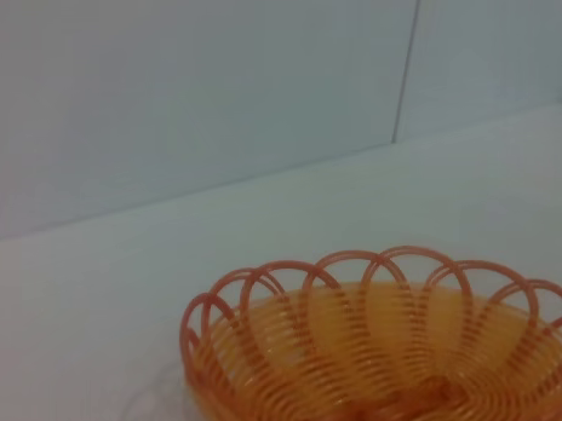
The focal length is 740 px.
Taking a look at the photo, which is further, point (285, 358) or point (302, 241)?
point (302, 241)

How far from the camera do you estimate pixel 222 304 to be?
0.976 ft

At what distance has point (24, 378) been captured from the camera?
0.310 metres

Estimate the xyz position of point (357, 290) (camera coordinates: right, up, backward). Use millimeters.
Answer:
(36, -37, -343)

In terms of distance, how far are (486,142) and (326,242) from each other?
0.313m

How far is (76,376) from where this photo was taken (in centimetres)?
31.5

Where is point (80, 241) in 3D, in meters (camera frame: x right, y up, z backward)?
(-0.119, -0.018, -0.434)

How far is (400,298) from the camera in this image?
1.146 ft

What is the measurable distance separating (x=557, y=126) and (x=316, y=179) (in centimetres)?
35.4

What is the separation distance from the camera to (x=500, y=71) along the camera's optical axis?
0.778 meters

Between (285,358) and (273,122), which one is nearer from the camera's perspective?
(285,358)

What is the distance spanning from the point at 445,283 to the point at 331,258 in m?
0.113

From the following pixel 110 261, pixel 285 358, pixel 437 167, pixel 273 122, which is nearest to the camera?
pixel 285 358

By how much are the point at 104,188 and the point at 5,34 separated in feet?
0.381

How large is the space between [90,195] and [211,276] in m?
0.101

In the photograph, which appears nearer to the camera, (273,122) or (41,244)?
(41,244)

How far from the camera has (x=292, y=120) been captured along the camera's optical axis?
1.863ft

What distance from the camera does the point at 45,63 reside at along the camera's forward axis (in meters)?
0.399

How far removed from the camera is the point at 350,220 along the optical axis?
506mm

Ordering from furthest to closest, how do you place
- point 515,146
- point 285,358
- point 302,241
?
point 515,146 → point 302,241 → point 285,358

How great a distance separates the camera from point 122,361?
32.8 centimetres

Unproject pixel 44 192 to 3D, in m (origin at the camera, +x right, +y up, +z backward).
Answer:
(-0.139, 0.010, -0.428)

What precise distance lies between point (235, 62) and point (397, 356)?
0.824ft
